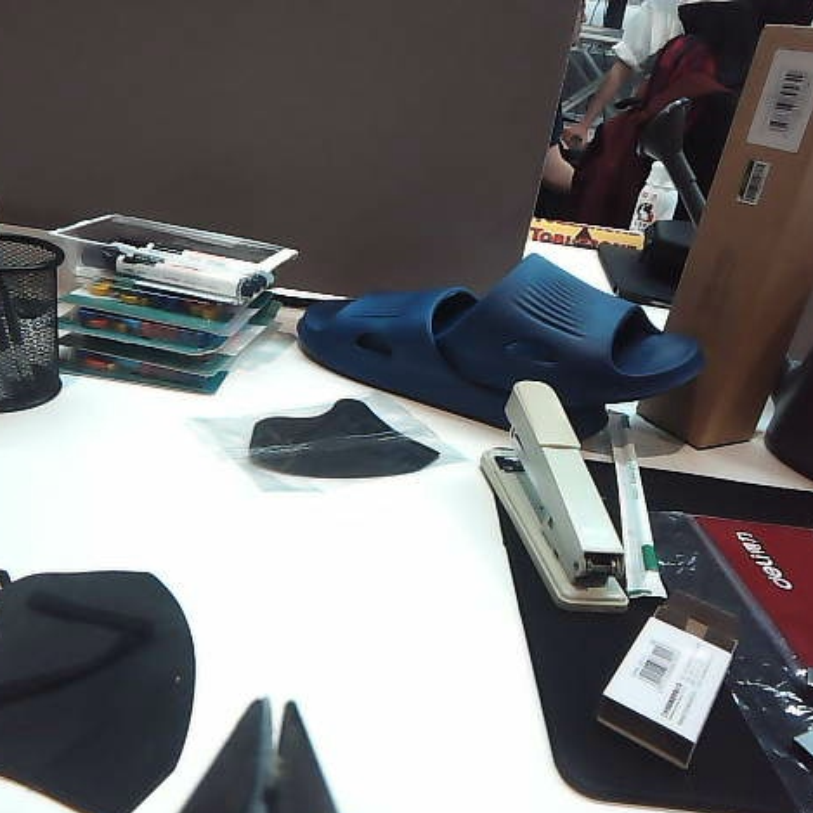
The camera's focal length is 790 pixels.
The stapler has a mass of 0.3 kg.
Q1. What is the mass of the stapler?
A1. The stapler has a mass of 0.3 kg.

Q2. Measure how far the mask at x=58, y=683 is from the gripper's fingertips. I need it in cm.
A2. 25.1 centimeters

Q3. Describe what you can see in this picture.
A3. A white table holds a blue slide sandal, a cream stapler, stacked clear trays with markers, a black mesh pen holder, some flat black items and a few boxes, with a person partly visible in the background.

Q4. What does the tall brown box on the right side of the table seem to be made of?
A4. It seems to be made of cardboard.

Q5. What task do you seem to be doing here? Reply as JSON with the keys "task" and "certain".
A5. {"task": "possibly picking up or tidying items on a table; the gripper is not clearly holding anything", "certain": false}

